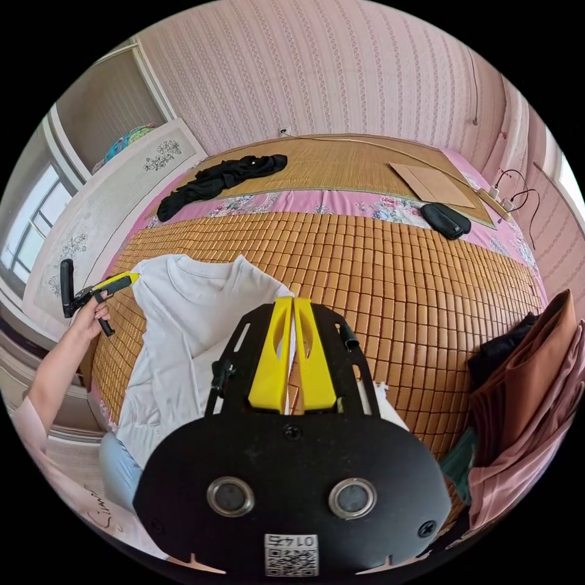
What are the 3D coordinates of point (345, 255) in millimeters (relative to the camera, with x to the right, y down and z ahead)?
(124, -95, 365)

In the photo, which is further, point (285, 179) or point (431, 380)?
point (285, 179)

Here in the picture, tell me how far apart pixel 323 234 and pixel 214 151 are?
1535mm

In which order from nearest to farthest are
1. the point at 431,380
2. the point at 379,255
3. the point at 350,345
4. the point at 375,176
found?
the point at 350,345, the point at 431,380, the point at 379,255, the point at 375,176

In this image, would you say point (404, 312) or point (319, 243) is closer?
point (404, 312)

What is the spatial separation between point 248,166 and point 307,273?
2.259 feet

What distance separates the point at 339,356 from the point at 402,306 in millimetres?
288

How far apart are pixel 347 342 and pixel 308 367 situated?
0.02m

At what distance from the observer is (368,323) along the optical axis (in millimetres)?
292

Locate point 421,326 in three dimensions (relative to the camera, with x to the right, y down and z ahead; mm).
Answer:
(245, 53, 263)

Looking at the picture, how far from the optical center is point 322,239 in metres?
0.40

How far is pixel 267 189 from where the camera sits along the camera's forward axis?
573 millimetres

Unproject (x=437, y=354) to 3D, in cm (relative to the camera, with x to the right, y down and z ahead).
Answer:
(26.8, 10.3, 23.3)

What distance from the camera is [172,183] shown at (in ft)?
3.15

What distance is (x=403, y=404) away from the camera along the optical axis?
0.703 ft

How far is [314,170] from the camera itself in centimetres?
57.6

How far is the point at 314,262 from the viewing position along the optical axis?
1.227ft

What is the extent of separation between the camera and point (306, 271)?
14.60 inches

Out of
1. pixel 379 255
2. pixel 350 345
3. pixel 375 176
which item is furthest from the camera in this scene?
pixel 375 176

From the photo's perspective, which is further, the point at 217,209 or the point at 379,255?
the point at 217,209

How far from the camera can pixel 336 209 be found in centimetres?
44.4

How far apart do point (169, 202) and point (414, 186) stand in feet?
3.58

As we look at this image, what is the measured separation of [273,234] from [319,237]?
0.12 metres
